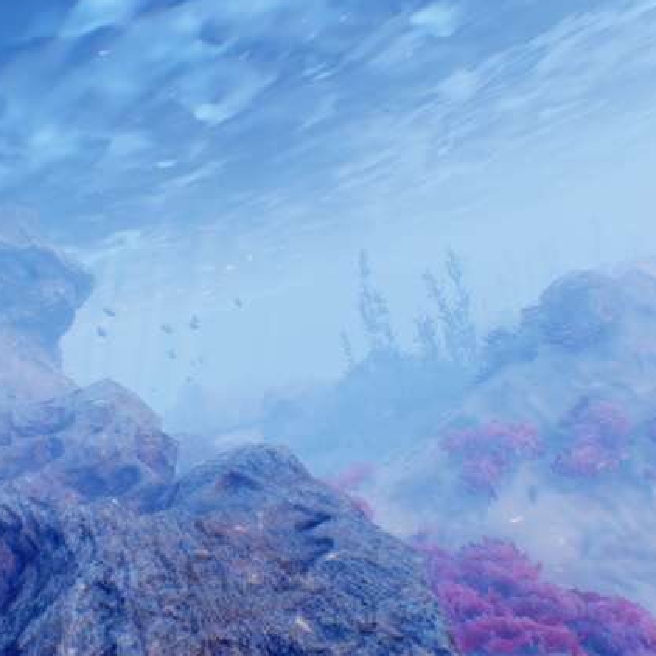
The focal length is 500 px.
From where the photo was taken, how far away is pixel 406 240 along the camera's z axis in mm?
60383

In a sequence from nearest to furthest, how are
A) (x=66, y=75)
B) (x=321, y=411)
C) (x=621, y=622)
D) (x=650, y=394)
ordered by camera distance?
(x=621, y=622) < (x=66, y=75) < (x=650, y=394) < (x=321, y=411)

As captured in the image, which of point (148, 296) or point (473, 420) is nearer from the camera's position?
point (473, 420)

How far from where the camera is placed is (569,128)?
107 ft

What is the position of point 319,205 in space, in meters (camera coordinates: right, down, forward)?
(-0.76, -7.44, 32.42)

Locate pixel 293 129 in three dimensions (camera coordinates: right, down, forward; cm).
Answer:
(-147, -735, 1977)

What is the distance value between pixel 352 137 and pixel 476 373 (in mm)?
13366

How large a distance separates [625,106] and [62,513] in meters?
35.7

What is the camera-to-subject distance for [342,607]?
382 centimetres

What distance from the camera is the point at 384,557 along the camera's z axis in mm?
4651

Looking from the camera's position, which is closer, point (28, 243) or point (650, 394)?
point (650, 394)

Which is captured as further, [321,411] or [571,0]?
[321,411]

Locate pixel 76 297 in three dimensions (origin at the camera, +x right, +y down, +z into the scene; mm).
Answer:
(-10354, -1222, 19545)

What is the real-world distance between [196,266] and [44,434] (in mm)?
29968

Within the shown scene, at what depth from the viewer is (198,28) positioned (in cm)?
1233

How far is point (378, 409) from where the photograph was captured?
26525mm

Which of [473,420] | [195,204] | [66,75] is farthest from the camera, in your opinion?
[195,204]

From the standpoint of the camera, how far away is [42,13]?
1015cm

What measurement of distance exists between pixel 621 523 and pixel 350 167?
802 inches

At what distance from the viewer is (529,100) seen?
2522 cm

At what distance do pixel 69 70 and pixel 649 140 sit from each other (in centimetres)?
4480

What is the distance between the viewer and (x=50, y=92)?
1258cm

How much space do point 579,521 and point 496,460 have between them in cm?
260
